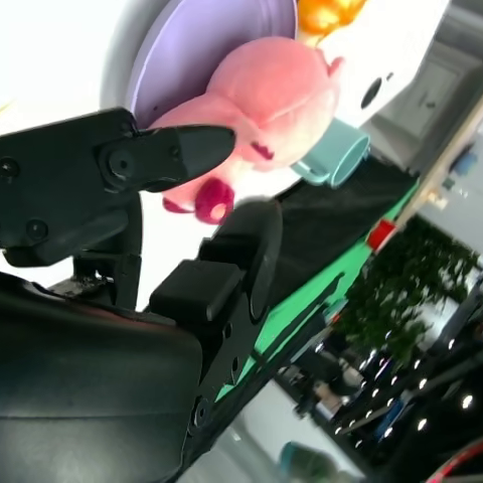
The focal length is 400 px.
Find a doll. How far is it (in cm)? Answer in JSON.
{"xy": [276, 91], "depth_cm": 29.8}
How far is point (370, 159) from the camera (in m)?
1.13
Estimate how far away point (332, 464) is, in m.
1.27
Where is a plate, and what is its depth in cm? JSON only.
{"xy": [201, 41], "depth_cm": 31.7}
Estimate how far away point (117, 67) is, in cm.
27.4
